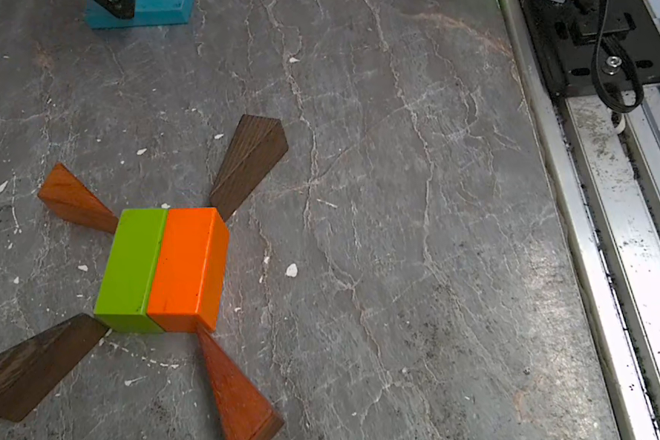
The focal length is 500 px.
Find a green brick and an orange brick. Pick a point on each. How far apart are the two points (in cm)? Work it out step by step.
Green brick: at (124, 295), depth ≈ 26.6 cm
Orange brick: at (188, 282), depth ≈ 26.3 cm
Difference in the image plane ≈ 3.5 cm
Depth difference = 26.6 - 26.3 = 0.3 cm
Distance = √(difference in the image plane² + depth difference²) = √(3.5² + 0.3²) = 3.5 cm
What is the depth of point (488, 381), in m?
0.242
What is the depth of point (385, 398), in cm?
24.6
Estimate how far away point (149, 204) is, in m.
0.328
